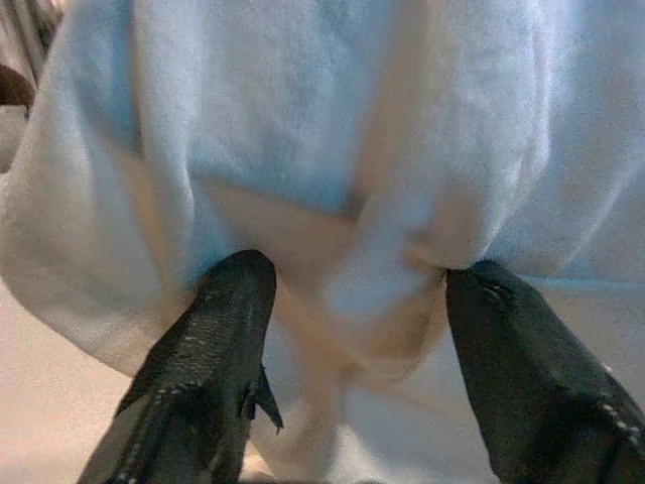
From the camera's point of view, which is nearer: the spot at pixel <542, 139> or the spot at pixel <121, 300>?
The nearer one is the spot at pixel <542, 139>.
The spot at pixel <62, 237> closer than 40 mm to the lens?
no
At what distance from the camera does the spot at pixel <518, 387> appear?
The depth is 66 mm.
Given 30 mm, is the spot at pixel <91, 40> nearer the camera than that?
no
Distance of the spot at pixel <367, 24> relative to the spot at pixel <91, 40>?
Looks like 47 mm.
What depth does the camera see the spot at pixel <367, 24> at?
It's about 67 mm away.
